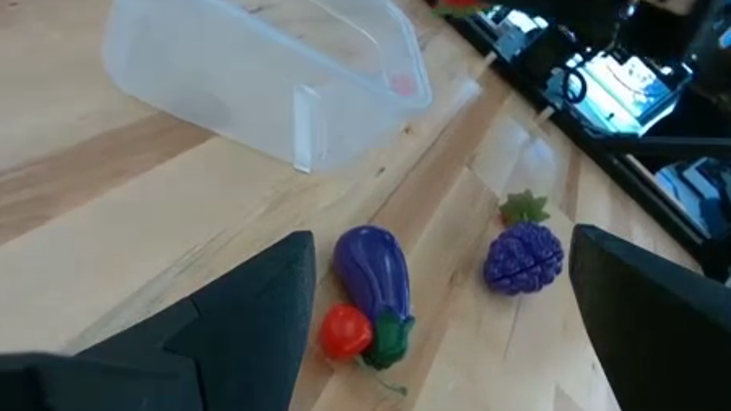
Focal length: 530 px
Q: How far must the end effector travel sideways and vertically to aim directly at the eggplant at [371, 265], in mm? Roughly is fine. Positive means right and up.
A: -21, -90
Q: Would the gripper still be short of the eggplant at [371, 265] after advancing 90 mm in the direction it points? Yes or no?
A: Yes
